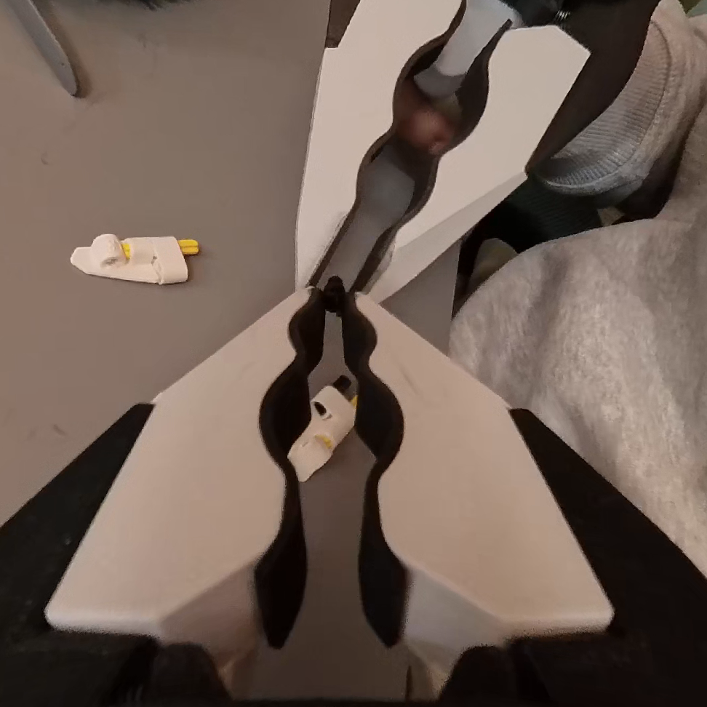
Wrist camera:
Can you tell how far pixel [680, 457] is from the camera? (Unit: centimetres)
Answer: Depth: 19.2 cm.
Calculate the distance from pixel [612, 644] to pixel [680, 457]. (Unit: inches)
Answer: ~5.9 in
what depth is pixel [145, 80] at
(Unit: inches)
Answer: The depth is 8.3 in.
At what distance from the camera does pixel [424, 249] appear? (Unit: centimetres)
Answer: The camera is 16.2 cm from pixel [424, 249].
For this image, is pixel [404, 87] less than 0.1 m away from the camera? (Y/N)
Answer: N
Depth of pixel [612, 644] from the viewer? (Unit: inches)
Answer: I'd estimate 2.5 in.
